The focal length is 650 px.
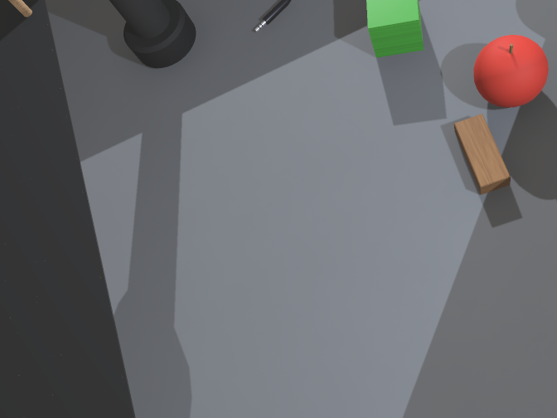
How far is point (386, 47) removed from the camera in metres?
0.598

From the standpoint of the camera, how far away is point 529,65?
1.660 ft

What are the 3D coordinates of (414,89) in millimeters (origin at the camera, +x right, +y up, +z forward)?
(124, 110, 588)

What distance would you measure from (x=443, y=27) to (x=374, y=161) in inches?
5.87

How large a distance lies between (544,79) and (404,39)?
0.132m

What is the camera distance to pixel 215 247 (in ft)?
1.929

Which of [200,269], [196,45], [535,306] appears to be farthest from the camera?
[196,45]

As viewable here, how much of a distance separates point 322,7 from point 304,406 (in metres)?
0.388

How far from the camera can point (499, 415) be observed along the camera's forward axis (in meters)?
0.465

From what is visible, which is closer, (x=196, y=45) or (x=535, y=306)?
(x=535, y=306)

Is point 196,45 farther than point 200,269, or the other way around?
point 196,45

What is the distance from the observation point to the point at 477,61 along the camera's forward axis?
533 mm

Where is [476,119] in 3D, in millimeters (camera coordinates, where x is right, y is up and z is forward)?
(167, 76, 539)

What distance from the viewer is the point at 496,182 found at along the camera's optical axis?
51.5 centimetres

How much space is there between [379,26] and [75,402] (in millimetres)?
1182

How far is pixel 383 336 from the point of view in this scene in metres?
0.512

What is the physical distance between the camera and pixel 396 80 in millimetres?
596
